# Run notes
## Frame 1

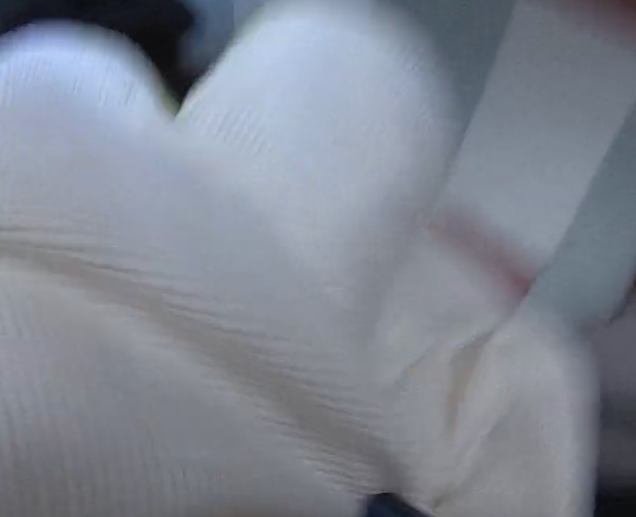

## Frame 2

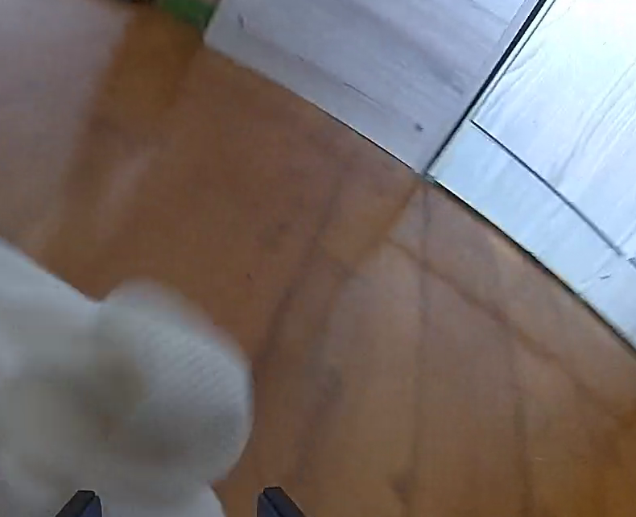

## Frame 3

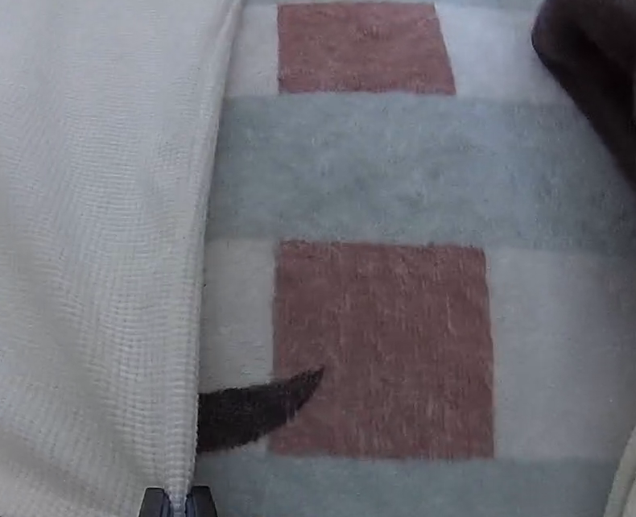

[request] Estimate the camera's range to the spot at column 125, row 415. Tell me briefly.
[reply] I'd say 5.2 inches.
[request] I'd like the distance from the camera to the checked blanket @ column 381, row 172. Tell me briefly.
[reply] Roughly 7.7 inches.
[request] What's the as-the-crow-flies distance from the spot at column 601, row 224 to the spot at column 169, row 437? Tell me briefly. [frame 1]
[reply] Close to 10.2 inches.
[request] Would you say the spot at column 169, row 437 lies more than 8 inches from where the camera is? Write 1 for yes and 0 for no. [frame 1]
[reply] 0
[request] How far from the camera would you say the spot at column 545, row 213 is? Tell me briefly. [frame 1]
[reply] Close to 11.5 inches.
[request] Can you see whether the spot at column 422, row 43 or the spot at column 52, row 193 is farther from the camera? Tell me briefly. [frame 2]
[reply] The spot at column 422, row 43.
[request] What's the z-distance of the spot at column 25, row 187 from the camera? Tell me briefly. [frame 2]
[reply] That's 15.2 inches.
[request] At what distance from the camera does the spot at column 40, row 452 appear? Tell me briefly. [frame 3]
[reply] Around 5.3 inches.
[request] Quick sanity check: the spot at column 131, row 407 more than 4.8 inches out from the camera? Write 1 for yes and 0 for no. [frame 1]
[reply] 0
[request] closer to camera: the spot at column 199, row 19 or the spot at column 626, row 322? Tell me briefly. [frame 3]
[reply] The spot at column 626, row 322, I think.
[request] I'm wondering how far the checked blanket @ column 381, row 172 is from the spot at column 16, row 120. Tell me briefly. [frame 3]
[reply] That's roughly 5.0 inches.
